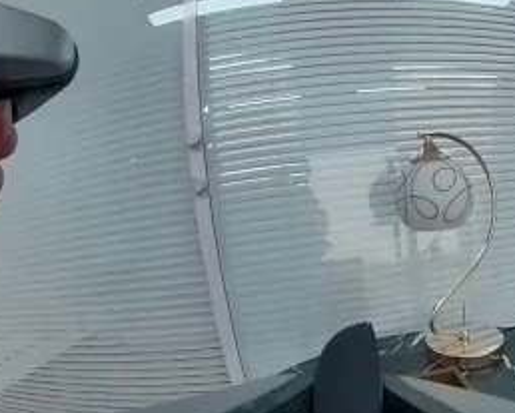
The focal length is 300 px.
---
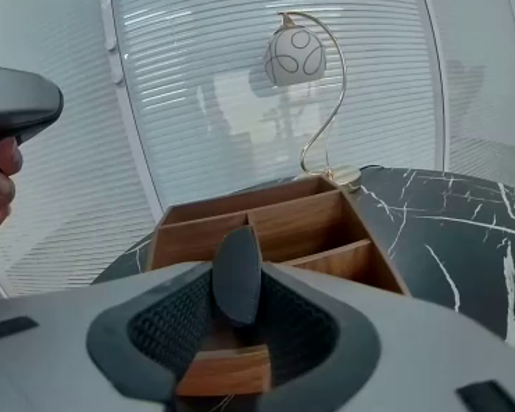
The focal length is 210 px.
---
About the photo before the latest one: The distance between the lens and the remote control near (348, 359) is 95 mm.
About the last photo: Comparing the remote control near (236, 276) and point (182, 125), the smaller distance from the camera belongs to the remote control near (236, 276).
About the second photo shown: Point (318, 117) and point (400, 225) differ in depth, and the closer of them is point (400, 225).
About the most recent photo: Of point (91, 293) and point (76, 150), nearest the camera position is point (91, 293).
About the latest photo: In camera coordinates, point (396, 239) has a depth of 272 mm.
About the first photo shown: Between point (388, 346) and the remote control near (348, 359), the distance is 525 mm.
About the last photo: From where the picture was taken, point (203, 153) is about 554 mm away.
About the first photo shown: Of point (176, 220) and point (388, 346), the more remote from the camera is point (176, 220).
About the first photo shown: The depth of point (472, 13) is 537 mm.
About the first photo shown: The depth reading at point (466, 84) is 545 mm.
